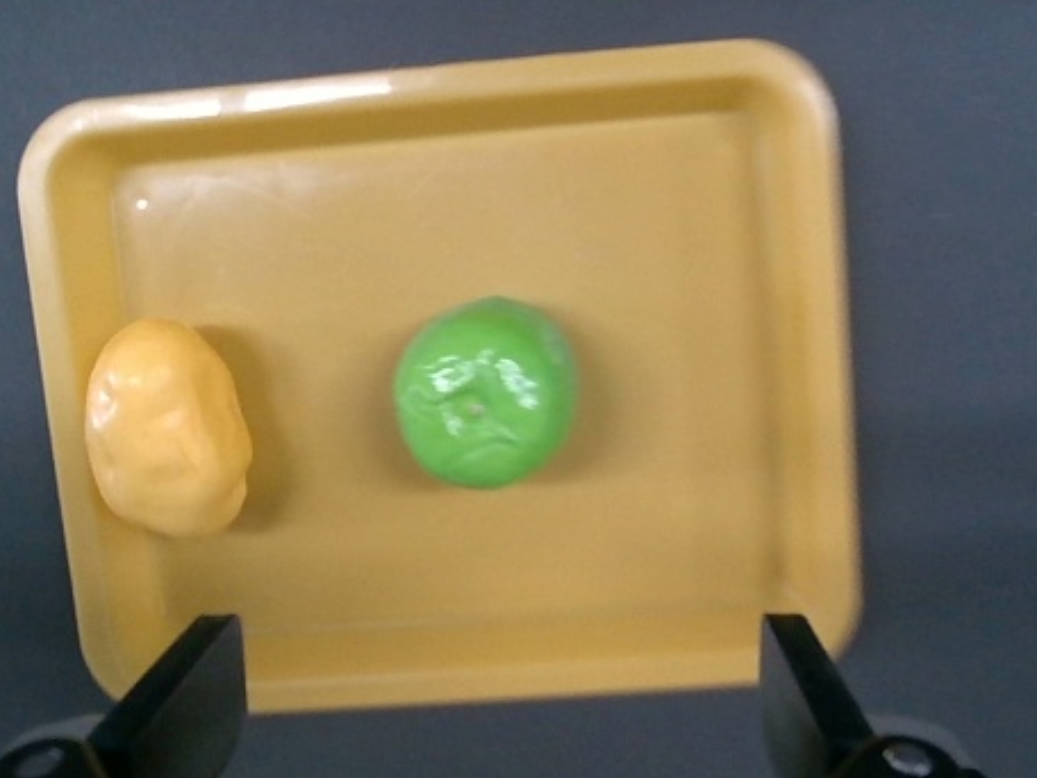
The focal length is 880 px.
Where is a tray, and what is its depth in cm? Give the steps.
Position in the image: (644, 194)
Edges: (50, 417), (846, 353)
Apparent size = sqrt((846 - 50)^2 + (417 - 353)^2) = 799 px
True size ≈ 32.3 cm
Depth = focal length * true size / apparent size = 880 * 32.3 / 799 = 35.6 cm
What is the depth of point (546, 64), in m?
0.344
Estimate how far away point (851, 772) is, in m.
0.103
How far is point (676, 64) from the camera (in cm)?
34.2
